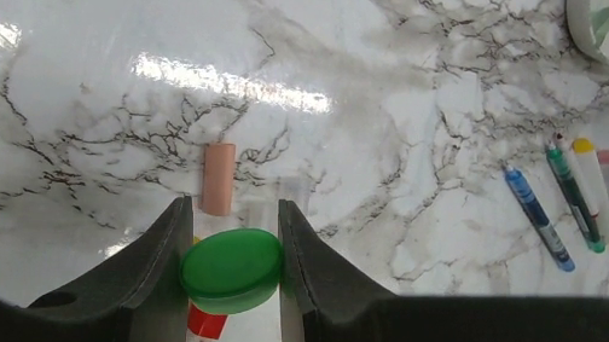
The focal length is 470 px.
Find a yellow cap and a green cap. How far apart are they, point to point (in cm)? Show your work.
Yellow cap: pixel (581, 145), depth ~ 34.4 cm
Green cap: pixel (232, 271), depth ~ 12.0 cm
Offset across the image ~ 24.6 cm
Depth offset = 34.4 - 12.0 = 22.4 cm
Total distance = sqrt(offset across the image**2 + depth offset**2) = sqrt(24.6**2 + 22.4**2) = 33.3 cm
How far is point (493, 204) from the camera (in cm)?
30.7
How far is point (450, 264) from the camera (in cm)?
29.1
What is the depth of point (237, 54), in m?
0.20
